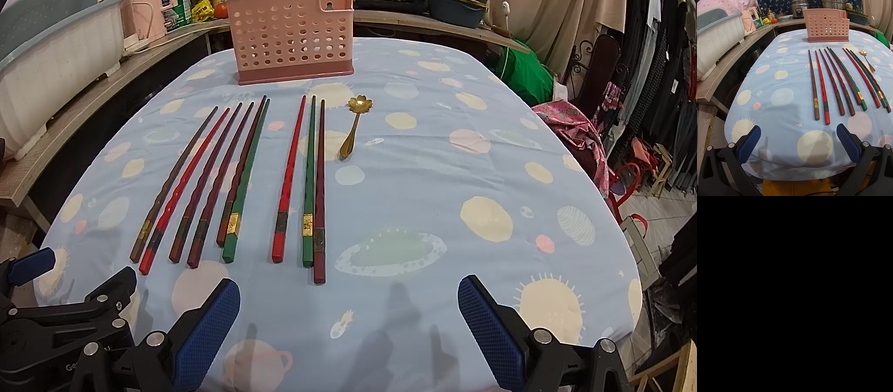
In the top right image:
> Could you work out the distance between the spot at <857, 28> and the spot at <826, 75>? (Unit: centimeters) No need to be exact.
That's roughly 92 centimetres.
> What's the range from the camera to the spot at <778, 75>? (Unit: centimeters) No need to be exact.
Approximately 23 centimetres.
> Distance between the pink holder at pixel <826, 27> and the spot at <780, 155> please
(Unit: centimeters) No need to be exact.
About 41 centimetres apart.
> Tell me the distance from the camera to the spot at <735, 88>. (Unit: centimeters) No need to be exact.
Roughly 56 centimetres from the viewpoint.
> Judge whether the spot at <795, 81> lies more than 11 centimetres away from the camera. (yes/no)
yes
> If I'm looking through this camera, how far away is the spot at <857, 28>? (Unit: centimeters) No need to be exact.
About 56 centimetres from the camera.
